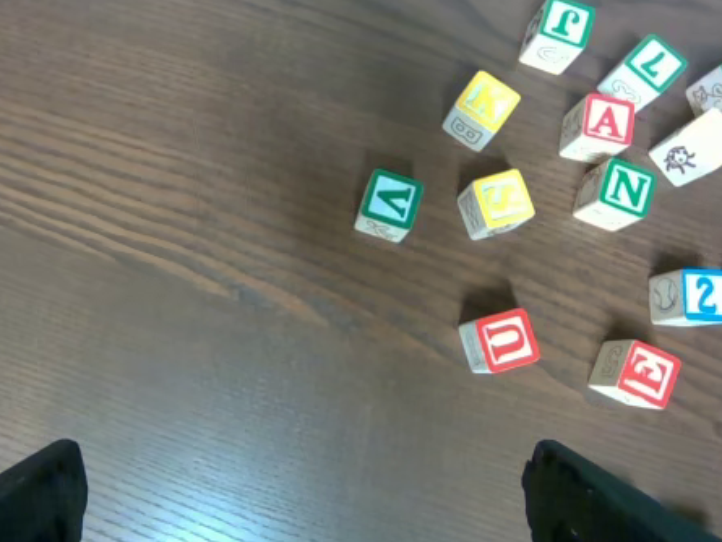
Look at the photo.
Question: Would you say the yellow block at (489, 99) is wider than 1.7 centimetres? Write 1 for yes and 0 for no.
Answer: 1

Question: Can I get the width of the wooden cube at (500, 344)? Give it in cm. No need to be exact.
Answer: That'd be about 4 centimetres.

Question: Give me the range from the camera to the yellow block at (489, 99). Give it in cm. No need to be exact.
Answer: It's about 31 centimetres away.

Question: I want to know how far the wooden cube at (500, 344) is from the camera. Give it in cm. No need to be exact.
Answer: The wooden cube at (500, 344) sits about 29 centimetres away.

